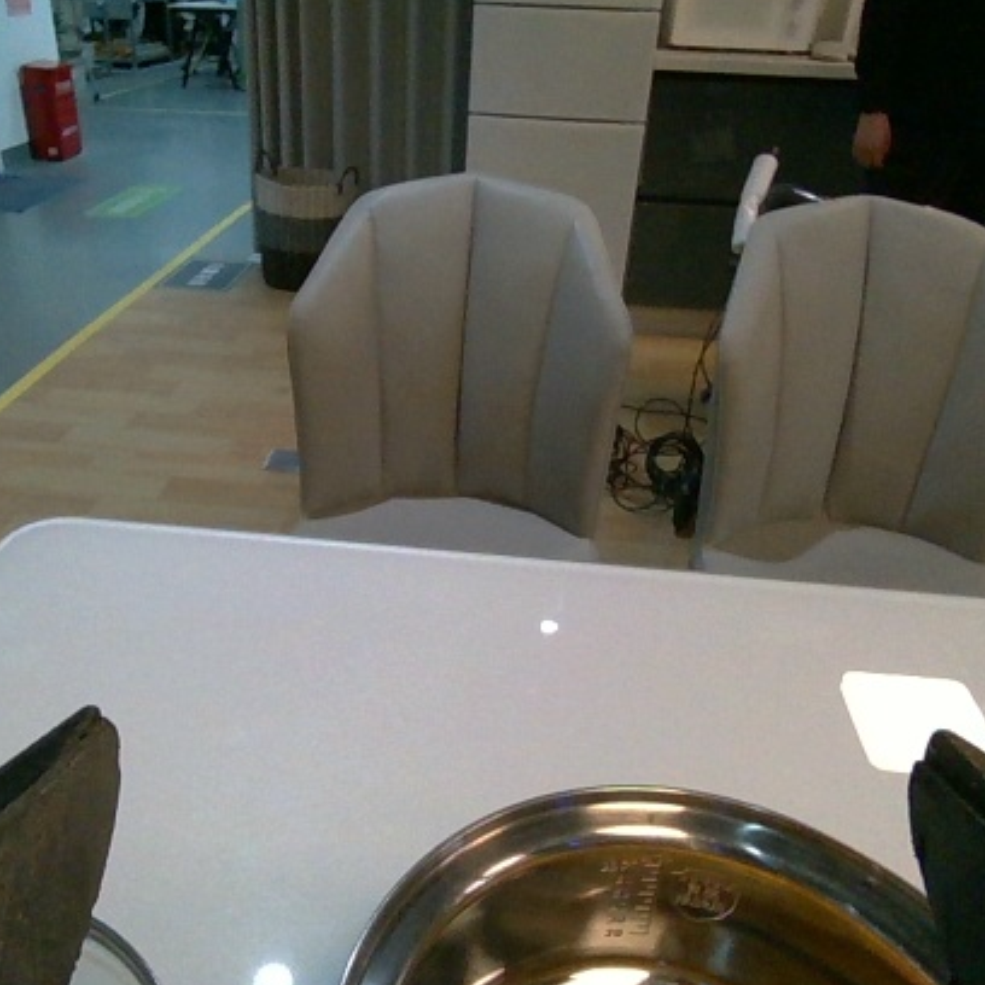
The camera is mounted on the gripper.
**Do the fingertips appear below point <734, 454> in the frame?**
yes

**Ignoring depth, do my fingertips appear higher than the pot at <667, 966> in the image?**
yes

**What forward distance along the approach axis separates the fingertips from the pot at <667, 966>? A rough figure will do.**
19 centimeters

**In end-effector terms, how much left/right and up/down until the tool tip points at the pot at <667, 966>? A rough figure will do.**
right 10 centimeters, down 29 centimeters

